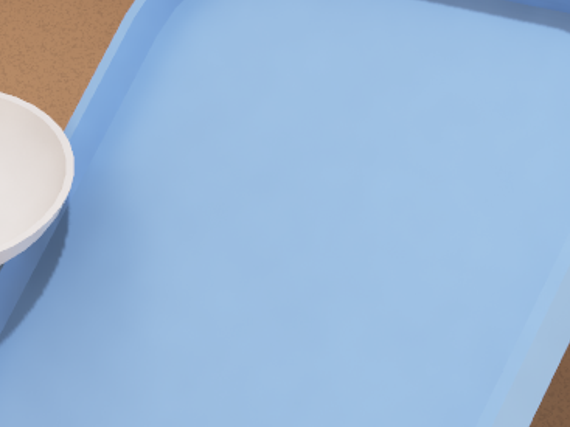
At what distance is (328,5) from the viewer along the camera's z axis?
0.816 meters

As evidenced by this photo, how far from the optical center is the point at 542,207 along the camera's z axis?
0.722 m

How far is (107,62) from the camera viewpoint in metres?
0.847

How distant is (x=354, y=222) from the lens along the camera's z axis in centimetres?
76.3

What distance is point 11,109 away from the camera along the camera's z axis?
2.783 feet

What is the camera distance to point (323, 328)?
2.462 ft

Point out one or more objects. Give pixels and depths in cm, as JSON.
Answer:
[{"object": "tray", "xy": [286, 289], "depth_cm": 76.7}]

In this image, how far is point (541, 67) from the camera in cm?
74.7
